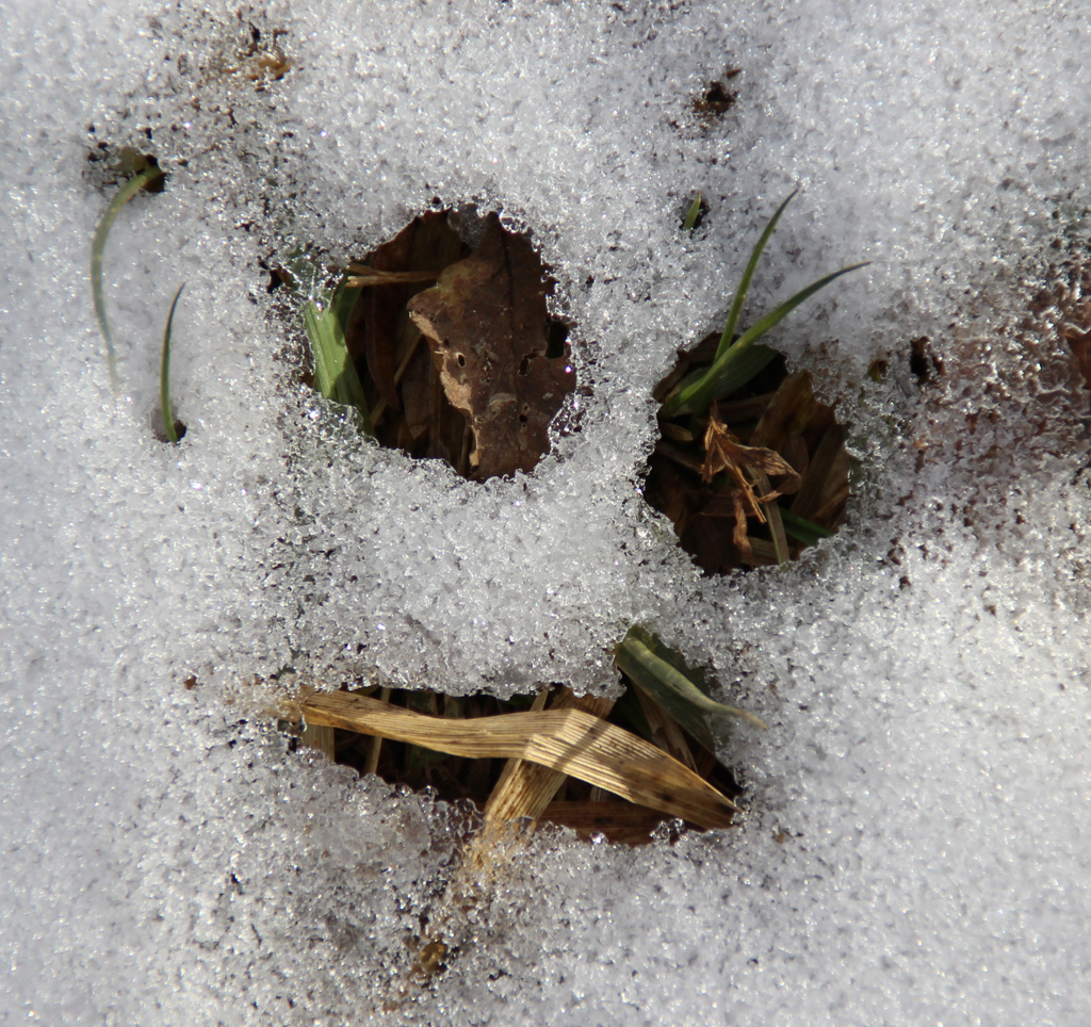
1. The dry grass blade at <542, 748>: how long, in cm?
Maybe 7.7 centimeters.
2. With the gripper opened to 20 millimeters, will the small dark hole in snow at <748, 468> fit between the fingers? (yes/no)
no
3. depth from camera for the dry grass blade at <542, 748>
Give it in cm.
That's 18.1 centimeters.
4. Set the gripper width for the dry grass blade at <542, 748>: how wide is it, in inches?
About 0.3 inches.
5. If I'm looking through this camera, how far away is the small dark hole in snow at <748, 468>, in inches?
Around 7.3 inches.
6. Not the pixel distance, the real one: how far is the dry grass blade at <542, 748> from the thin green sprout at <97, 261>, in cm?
11.3 centimeters or so.
